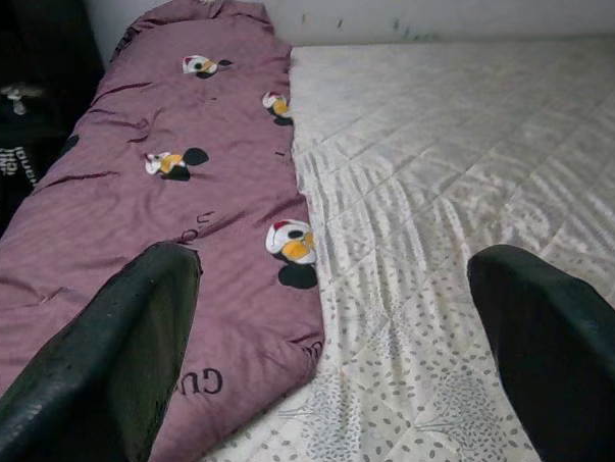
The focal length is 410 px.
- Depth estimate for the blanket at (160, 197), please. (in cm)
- That's 69.4 cm.
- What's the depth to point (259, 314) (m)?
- About 0.504 m.
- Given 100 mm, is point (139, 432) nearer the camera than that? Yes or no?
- yes
